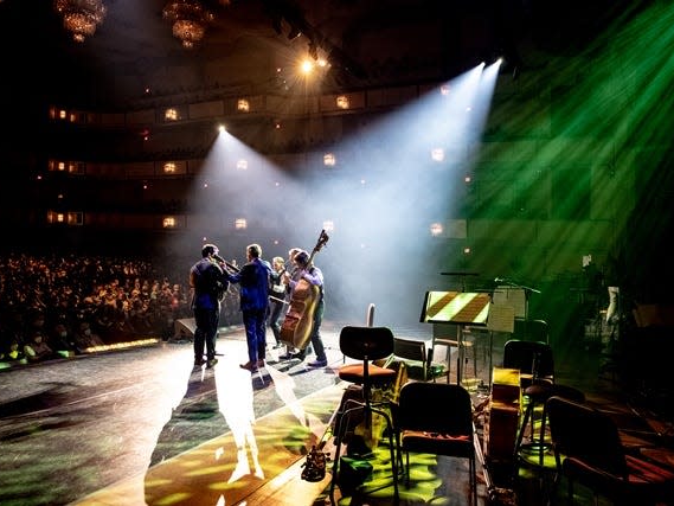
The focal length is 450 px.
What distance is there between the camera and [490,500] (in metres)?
3.22

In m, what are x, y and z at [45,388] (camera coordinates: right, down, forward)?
(-3.88, 1.80, 5.91)

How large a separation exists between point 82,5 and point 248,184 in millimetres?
14953

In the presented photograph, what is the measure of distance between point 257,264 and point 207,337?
58.6 inches

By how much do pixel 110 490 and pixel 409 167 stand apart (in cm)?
1646

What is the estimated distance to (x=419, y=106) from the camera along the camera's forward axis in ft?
61.2

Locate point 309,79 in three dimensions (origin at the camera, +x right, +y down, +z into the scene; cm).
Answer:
(-127, -801, 2092)

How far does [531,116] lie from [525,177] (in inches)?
84.7

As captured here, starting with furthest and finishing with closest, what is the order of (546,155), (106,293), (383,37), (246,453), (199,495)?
(383,37)
(546,155)
(106,293)
(246,453)
(199,495)

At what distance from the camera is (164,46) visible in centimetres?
2209

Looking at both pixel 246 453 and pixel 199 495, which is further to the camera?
pixel 246 453

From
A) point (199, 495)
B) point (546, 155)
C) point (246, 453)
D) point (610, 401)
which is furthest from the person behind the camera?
point (546, 155)

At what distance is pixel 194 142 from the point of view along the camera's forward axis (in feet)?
75.5

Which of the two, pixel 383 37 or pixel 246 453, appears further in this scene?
pixel 383 37

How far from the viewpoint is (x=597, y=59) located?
45.5 feet

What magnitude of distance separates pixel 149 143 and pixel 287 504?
2390 cm

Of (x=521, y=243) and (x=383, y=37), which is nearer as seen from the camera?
(x=521, y=243)

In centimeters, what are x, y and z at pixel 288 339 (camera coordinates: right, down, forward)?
(-74, 130, 680)

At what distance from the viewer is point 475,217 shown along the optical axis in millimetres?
16899

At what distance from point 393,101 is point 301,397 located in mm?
16240

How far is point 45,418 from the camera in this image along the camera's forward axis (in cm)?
479

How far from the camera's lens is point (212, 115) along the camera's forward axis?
22.2 m

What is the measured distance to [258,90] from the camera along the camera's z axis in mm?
21427
